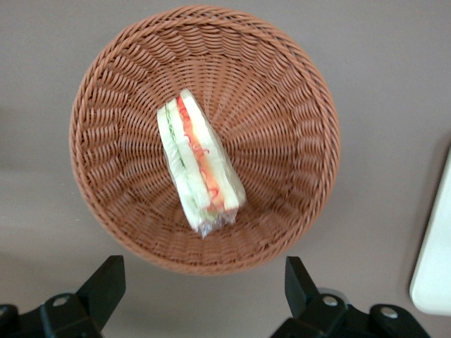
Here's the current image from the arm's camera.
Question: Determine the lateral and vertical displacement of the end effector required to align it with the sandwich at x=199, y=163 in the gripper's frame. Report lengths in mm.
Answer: left: 14 mm / up: 44 mm

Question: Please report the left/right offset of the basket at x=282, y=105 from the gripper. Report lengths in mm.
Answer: right: 77 mm

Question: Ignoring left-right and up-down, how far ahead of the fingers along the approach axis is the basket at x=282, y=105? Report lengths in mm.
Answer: 175 mm

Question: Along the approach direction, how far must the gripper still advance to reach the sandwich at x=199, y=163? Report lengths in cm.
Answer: 11 cm

